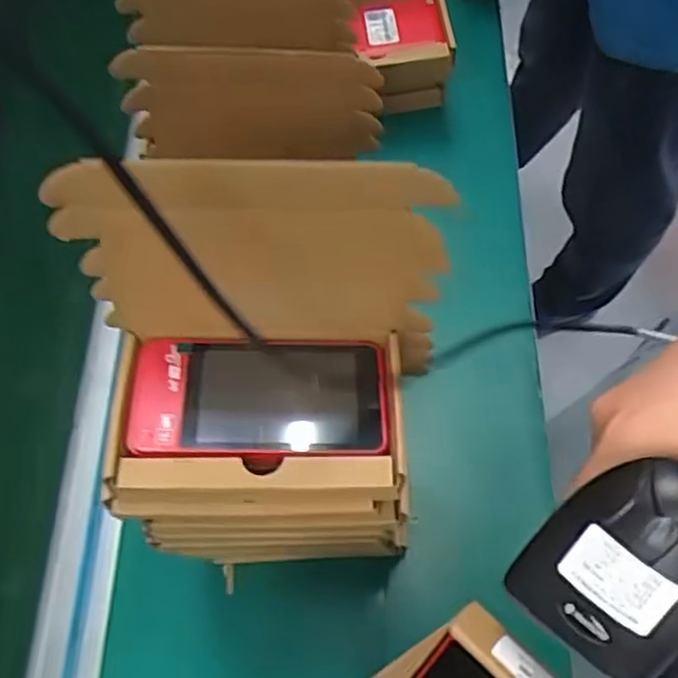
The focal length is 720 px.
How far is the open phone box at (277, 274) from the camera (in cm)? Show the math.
Edge pixels: (41, 201), (448, 256)
True span ≈ 17.5 cm
Apparent span = √((448 - 41)² + (256 - 201)²) = 411 px
Depth = focal length × true span / apparent span = 720 × 17.5 / 411 = 30.7 cm
